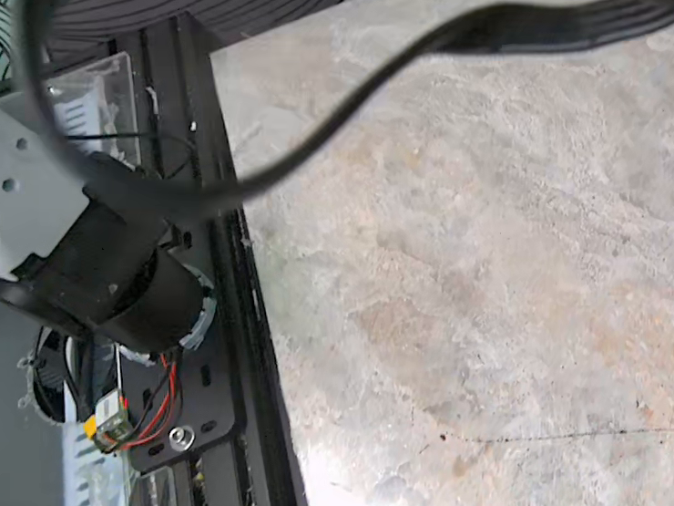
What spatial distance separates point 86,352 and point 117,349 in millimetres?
30

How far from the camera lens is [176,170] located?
0.583m

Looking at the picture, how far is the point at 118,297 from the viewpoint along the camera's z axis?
414 mm

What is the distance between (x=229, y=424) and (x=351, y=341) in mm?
91

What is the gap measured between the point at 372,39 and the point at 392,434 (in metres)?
0.346

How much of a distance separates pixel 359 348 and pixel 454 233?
105mm

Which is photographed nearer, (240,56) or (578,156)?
(578,156)

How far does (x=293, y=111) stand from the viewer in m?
0.587

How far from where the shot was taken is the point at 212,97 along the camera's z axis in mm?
631

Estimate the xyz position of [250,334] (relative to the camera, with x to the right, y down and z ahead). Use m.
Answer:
(-0.054, 0.056, 0.497)

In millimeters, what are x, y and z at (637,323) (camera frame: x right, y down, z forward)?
(199, 44, 378)

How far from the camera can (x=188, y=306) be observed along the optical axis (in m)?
0.471

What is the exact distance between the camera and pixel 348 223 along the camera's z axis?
0.509m

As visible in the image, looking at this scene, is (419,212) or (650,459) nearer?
(650,459)

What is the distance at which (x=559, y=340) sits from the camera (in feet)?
1.299

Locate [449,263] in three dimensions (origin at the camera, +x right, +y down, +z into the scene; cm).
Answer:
(8.4, 0.7, 45.7)

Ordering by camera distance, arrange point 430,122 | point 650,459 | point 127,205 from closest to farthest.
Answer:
point 650,459 < point 127,205 < point 430,122

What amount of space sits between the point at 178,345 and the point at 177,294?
0.148 feet

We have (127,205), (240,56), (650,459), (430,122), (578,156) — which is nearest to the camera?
(650,459)

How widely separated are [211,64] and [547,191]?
1.149 feet

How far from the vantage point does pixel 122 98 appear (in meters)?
0.660

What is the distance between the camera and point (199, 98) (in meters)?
0.632
